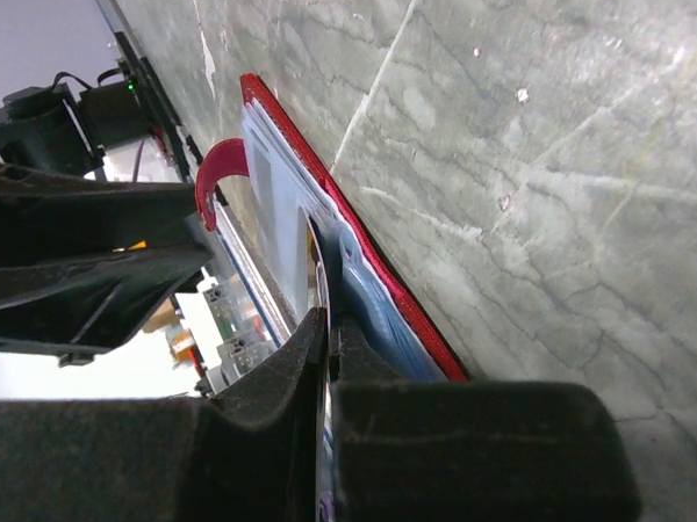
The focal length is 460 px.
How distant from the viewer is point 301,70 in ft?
0.418

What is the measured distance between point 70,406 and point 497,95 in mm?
66

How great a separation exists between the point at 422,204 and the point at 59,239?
208 millimetres

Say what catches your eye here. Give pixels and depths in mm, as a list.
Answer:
- thin card [318,276]: 159 mm
- holder [401,297]: 120 mm

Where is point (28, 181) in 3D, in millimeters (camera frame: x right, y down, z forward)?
(-142, -35, 202)

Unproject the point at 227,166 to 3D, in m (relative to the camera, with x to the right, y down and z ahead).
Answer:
(-0.054, -0.042, 0.204)

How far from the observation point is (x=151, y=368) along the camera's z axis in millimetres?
2909

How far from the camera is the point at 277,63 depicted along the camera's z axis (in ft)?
0.465

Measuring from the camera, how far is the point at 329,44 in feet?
0.353

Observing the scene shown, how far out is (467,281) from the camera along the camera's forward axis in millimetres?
95

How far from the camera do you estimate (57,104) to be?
43.6 centimetres

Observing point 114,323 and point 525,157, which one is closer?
point 525,157

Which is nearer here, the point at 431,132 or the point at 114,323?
the point at 431,132

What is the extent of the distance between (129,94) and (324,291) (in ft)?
1.396

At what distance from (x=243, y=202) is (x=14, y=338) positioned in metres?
0.138

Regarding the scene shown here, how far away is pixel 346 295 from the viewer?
14.7 cm

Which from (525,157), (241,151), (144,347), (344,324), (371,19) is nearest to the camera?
(525,157)

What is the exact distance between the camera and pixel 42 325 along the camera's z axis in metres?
0.201
